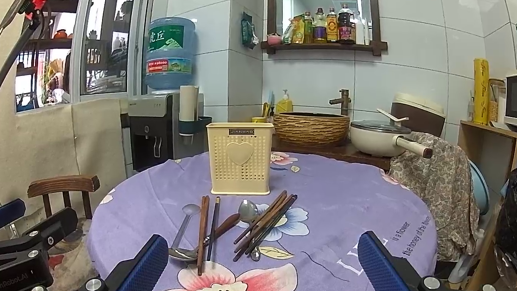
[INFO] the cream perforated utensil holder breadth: 5.1 in
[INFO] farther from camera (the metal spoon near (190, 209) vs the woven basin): the woven basin
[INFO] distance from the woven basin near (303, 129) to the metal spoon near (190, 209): 27.8 in
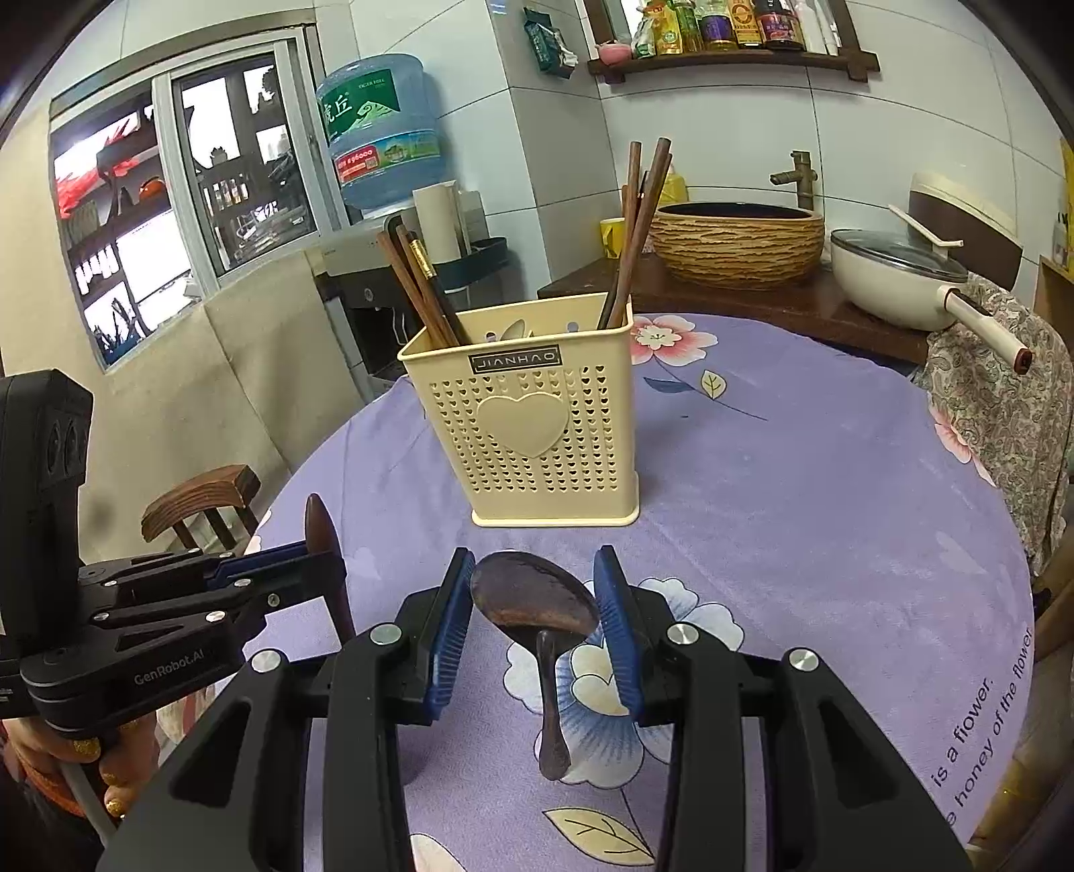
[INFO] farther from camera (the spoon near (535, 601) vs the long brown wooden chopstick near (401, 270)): the long brown wooden chopstick
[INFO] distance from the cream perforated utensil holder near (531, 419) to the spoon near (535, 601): 6.2 in
